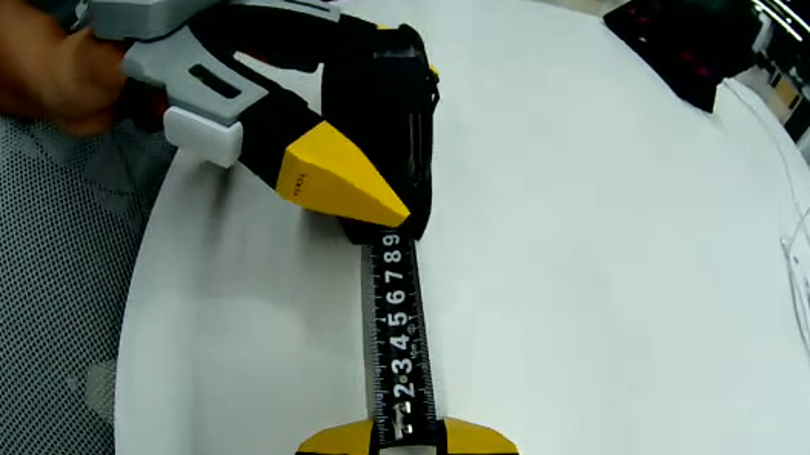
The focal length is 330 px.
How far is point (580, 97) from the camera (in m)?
0.22
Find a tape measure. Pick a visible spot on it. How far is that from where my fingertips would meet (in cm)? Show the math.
Where the fingertips would meet: at (417, 406), depth ~ 12.5 cm
Tape measure: at (398, 368), depth ~ 11.2 cm
Forward = object depth - fingertip depth = 11.2 - 12.5 = -1.3 cm
Right of the fingertips ~ -0.7 cm
Down from the fingertips ~ -2.2 cm
Straight-line distance = sqrt(forward**2 + right**2 + down**2) = sqrt((-1.3)**2 + (-0.7)**2 + (-2.2)**2) = 2.6 cm
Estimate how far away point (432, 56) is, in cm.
23.9
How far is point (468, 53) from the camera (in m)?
0.24
